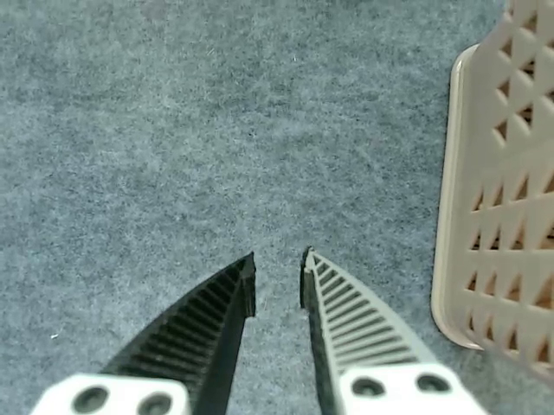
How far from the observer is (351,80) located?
7.65 inches

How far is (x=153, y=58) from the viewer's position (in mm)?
204

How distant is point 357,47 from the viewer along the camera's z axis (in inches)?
7.72

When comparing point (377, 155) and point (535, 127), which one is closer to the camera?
point (535, 127)

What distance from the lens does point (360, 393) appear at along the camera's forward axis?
71mm

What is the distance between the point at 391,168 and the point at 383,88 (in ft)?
0.131

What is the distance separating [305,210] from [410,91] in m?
0.078

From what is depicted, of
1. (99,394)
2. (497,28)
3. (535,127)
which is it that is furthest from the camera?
(497,28)

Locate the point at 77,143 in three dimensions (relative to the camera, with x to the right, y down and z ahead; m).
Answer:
(-0.102, -0.033, 0.201)

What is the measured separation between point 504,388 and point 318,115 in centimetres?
15.0

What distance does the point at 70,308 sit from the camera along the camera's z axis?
0.628 ft

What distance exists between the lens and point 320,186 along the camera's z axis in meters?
0.189

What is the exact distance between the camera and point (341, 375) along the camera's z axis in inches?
2.98

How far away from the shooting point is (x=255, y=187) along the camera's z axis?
0.192 metres

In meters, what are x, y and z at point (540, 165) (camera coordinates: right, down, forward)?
(0.076, -0.012, 0.112)

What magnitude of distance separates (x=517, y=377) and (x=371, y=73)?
15.5cm

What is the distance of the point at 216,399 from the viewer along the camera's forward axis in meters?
0.088

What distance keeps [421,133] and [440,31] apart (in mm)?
53

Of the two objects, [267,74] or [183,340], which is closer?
[183,340]

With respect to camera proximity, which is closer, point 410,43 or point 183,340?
point 183,340

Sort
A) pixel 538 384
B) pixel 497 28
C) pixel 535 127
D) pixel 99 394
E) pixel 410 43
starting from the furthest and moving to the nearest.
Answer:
pixel 410 43
pixel 538 384
pixel 497 28
pixel 535 127
pixel 99 394

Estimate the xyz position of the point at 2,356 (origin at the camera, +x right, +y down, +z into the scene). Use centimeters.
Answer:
(-13.5, 7.3, 19.1)

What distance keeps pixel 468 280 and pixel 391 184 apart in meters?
0.057
